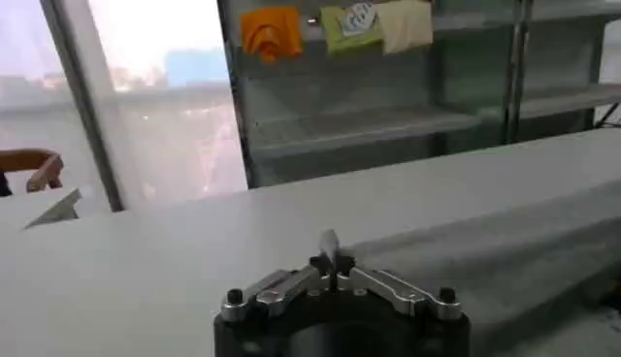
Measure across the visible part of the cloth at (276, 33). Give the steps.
Actual span ≈ 18.0 cm
Edges: (242, 37), (300, 32)
Span in pixels = sqrt((300 - 242)^2 + (37 - 32)^2) = 58 px
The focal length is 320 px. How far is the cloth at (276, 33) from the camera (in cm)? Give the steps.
Distance = focal length * actual span / span in pixels = 320 * 18.0 / 58 = 99.3 cm
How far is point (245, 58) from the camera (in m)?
1.336
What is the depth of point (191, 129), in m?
1.593
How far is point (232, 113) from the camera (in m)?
1.590
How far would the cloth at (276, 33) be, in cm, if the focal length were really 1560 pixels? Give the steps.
Distance = focal length * actual span / span in pixels = 1560 * 18.0 / 58 = 484.1 cm
